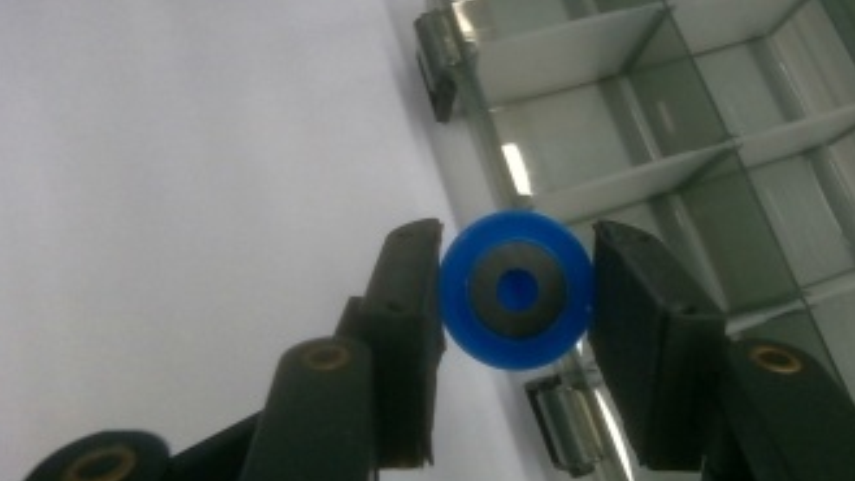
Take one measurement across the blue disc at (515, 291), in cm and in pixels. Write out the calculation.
True size ≈ 2.5 cm
Edges: (515, 211), (515, 367)
Apparent size = 367 - 211 = 156 px
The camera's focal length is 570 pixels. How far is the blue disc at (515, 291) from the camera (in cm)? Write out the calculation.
Distance = focal length × true size / apparent size = 570 × 2.5 / 156 = 9.1 cm
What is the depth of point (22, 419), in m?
0.165
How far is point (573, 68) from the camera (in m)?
0.191
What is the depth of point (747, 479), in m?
0.064
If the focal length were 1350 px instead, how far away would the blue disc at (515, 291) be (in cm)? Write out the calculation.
Distance = focal length × true size / apparent size = 1350 × 2.5 / 156 = 21.6 cm
